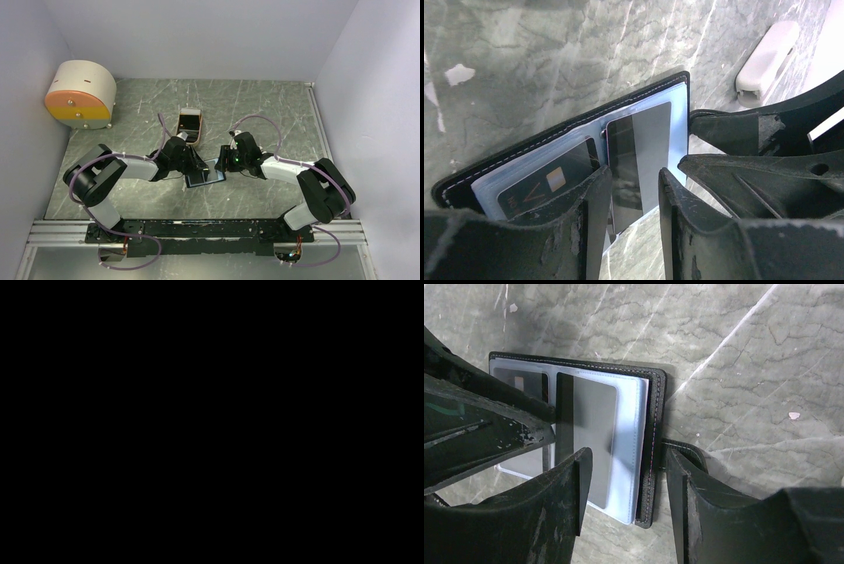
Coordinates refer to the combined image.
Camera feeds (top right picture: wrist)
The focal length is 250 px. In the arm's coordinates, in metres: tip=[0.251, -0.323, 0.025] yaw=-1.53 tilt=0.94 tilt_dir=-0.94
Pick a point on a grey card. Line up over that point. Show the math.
Grey card: at (639, 151)
Where the gripper would land: (621, 165)
Gap right in the image: about 0.016 m
Gap up in the image: about 0.003 m
Image right, in the arm's axes = (cos(yaw), sin(yaw)) = (cos(-1.53), sin(-1.53)) = (0.041, -0.999)
Image up, in the arm's axes = (-sin(yaw), cos(yaw)) = (0.999, 0.041)
Move = gap right * image right + gap up * image up = 0.016 * (0.041, -0.999) + 0.003 * (0.999, 0.041) = (0.004, -0.016) m
Goal = tip + move = (0.251, -0.323) + (0.004, -0.016) = (0.255, -0.339) m
Length of the move = sqrt(0.004^2 + (-0.016)^2) = 0.016 m
Lined up to begin with (within 0.02 m)? 0.016 < 0.02, so yes
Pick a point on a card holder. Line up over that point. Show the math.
Card holder: at (573, 151)
Where the gripper would land: (621, 165)
Gap right in the image: about -0.031 m
Gap up in the image: about 0.020 m
Image right, in the arm's axes = (cos(yaw), sin(yaw)) = (cos(-1.53), sin(-1.53)) = (0.041, -0.999)
Image up, in the arm's axes = (-sin(yaw), cos(yaw)) = (0.999, 0.041)
Move = gap right * image right + gap up * image up = -0.031 * (0.041, -0.999) + 0.020 * (0.999, 0.041) = (0.019, 0.032) m
Goal = tip + move = (0.251, -0.323) + (0.019, 0.032) = (0.270, -0.291) m
Length of the move = sqrt(0.019^2 + 0.032^2) = 0.037 m
Lined up to begin with (within 0.02 m)? 0.037 >= 0.02, so no
